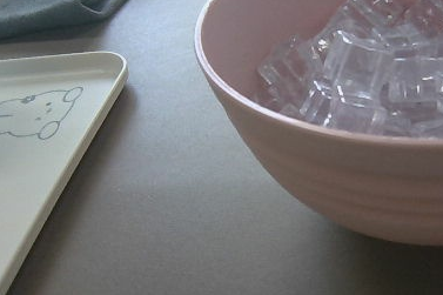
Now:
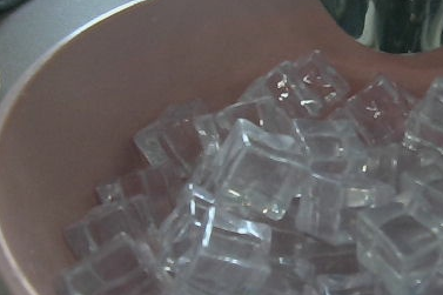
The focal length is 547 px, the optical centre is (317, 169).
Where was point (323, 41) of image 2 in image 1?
out of view
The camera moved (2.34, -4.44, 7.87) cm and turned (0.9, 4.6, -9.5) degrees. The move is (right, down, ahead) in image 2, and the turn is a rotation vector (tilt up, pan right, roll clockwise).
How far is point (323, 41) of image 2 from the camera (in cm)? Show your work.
Same point in image 1: out of view, so can't triangulate
Depth by eye ~ 24.2 cm
